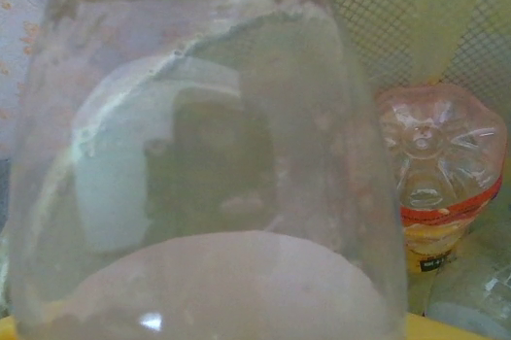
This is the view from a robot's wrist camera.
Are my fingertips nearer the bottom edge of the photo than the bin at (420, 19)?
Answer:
Yes.
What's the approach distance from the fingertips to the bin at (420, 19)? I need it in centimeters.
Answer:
Looking down the gripper's axis, the fingertips are behind the bin at (420, 19) by 7.2 cm.
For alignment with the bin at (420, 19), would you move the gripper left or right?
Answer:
The side of the gripper that the bin at (420, 19) is on is the right.
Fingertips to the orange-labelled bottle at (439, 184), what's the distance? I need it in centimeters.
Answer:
The Euclidean distance from the gripper fingertips to the orange-labelled bottle at (439, 184) is 10.9 cm.
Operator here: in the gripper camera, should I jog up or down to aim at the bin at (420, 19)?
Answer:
For pointing at the bin at (420, 19), the required shift in the wrist image is up.
